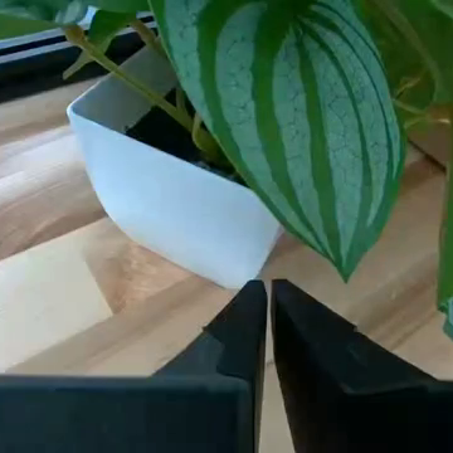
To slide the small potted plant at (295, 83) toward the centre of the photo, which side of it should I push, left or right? right
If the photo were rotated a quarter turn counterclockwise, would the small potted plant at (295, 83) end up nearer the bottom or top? top
